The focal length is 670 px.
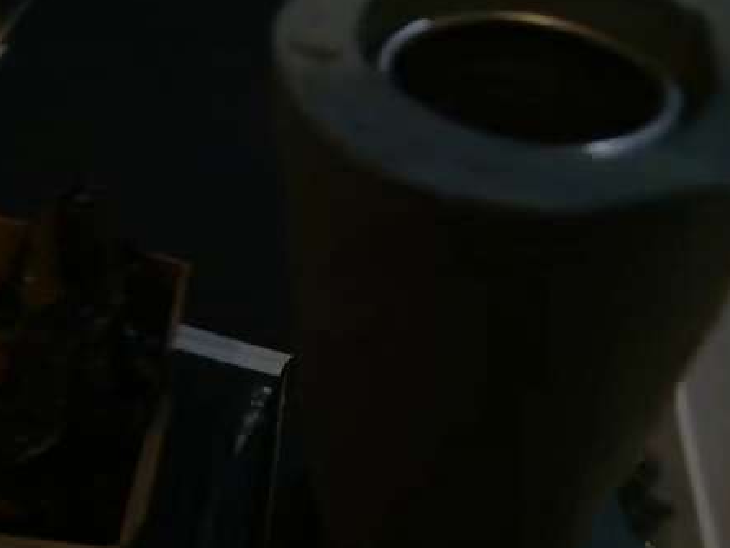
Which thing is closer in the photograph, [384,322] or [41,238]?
[384,322]

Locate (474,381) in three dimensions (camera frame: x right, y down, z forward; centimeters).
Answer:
(0.7, 0.7, 4.6)

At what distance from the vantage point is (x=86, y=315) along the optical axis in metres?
0.59

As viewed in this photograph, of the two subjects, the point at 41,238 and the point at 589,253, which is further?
the point at 41,238

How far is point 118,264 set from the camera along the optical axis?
2.009 ft

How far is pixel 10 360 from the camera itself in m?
0.61

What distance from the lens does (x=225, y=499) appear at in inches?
2.79

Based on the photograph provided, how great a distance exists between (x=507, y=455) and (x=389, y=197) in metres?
0.02

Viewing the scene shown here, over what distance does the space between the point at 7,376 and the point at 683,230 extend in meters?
0.65

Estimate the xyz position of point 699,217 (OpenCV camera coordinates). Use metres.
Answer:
(0.020, -0.003, 0.041)

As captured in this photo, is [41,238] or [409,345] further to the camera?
[41,238]

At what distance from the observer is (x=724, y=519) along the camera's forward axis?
0.86m

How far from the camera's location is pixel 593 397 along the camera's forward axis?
4.8 centimetres

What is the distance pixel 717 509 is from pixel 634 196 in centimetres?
98.0

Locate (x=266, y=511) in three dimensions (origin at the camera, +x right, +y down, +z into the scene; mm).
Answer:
(-10, 23, 67)

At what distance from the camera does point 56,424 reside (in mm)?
545

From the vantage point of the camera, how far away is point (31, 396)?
555mm

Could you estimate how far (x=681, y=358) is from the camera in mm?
52

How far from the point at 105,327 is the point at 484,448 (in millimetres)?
586

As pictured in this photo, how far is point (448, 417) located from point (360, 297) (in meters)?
0.01
